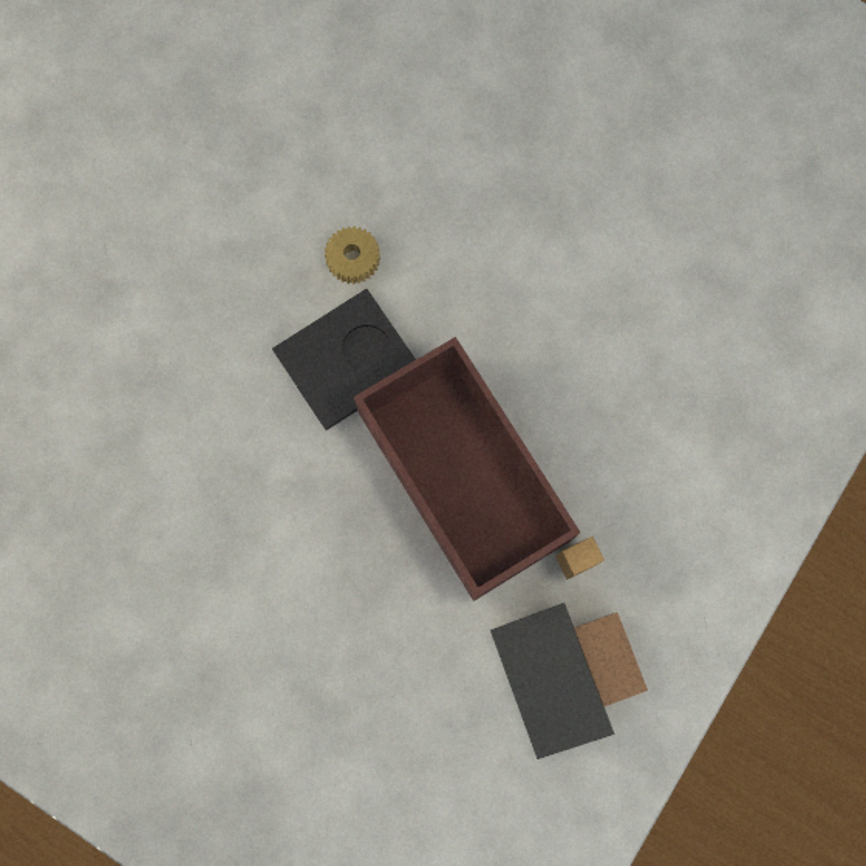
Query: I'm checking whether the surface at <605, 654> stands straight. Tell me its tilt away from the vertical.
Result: Roughly 90 degrees
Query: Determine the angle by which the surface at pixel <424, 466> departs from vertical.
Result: Roughly 90 degrees
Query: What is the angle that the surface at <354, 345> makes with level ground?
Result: Roughly 1 degree
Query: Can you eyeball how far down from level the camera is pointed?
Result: Roughly 79 degrees
